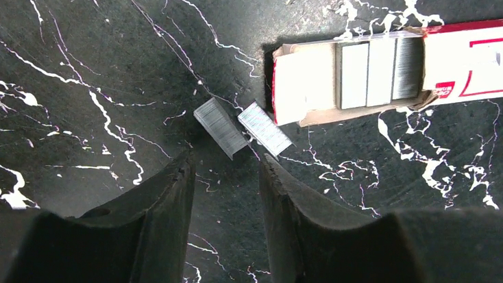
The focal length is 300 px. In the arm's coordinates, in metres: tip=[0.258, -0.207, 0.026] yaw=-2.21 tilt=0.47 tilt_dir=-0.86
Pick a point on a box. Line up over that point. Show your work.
Box: at (474, 51)
Going straight down, the gripper lands at: (223, 147)
Error right in the picture ≈ 0.108 m
Error up in the picture ≈ 0.054 m
Picture right, in the arm's axes = (cos(yaw), sin(yaw)) = (cos(-2.21), sin(-2.21)) = (-0.597, -0.803)
Picture up, in the arm's axes = (-sin(yaw), cos(yaw)) = (0.803, -0.597)
Move = error right × picture right + error up × picture up = 0.108 × (-0.597, -0.803) + 0.054 × (0.803, -0.597) = (-0.021, -0.119) m
Target = tip + move = (0.258, -0.207) + (-0.021, -0.119) = (0.237, -0.326) m
Distance to move = √((-0.021)² + (-0.119)²) = 0.121 m
Lined up to begin with (within 0.02 m)? 0.121 ≥ 0.02, so no
